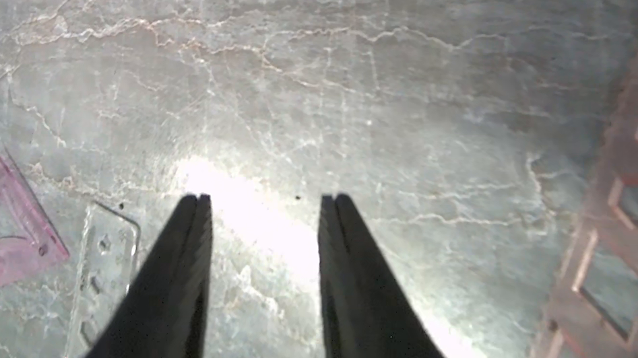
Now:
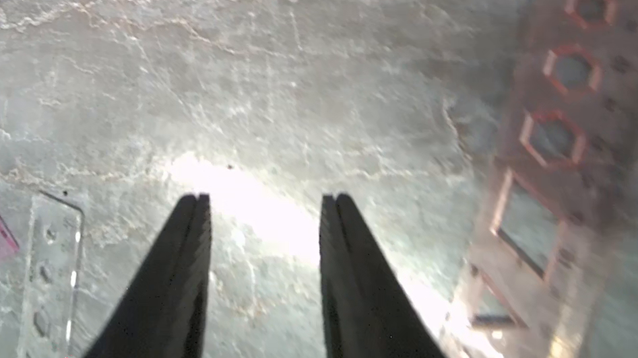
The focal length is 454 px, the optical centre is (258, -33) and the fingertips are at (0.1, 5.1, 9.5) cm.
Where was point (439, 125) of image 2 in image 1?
[522, 178]
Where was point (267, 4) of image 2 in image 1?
[344, 41]
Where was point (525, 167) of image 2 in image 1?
[611, 229]
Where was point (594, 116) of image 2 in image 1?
out of view
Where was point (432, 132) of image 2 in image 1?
[513, 184]
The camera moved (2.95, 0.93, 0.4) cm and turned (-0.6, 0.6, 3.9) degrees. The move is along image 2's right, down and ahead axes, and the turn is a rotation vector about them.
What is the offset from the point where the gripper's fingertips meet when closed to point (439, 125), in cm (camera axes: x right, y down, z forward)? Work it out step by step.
Match in image 1: (522, 178)
Lens distortion: small
With the camera's turn undone = (522, 178) rotated by (0.6, -0.6, -3.9) degrees = (528, 153)
Disparity in x = 528 − 439 = 89 px
Pixels from centre = 528 − 258 = 270 px
Depth = (focal length × move right − pixels from centre × move ahead) / disparity = (454 × 2.95 − 270 × 0.4) / 89 = (1339.3 − 108) / 89 = 1231.3 / 89 = 13.8 cm
Right of the camera ≈ 5.5 cm
Down from the camera ≈ 4.5 cm
From the fingertips = (right, down, depth) − fingertips = (5.5, 4.5, 13.8) − (0.1, 5.1, 9.5) = (5.4, -0.6, 4.3) cm
Would the fingertips close on that exact spot? no
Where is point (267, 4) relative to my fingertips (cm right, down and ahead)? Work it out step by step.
Match in image 1: (344, 41)
Lens distortion: small
With the camera's turn undone = (344, 41) rotated by (0.6, -0.6, -3.9) degrees = (344, 30)
Disparity in x = 344 − 267 = 77 px
Pixels from centre = 344 − 258 = 86 px
Depth = (focal length × move right − pixels from centre × move ahead) / disparity = (454 × 2.95 − 86 × 0.4) / 77 = (1339.3 − 34.4) / 77 = 1304.9 / 77 = 16.9 cm
Right of the camera = (x − centre x) × depth / focal length = (267 − 258) × 16.9 / 454 = 0.3 cm
Down from the camera = (y − centre y) × depth / focal length = (4 − (-33)) × 16.9 / 454 = 1.4 cm
From the fingertips = (right, down, depth) − fingertips = (0.3, 1.4, 16.9) − (0.1, 5.1, 9.5) = (0.2, -3.7, 7.4) cm
Would the fingertips close on that exact spot? no
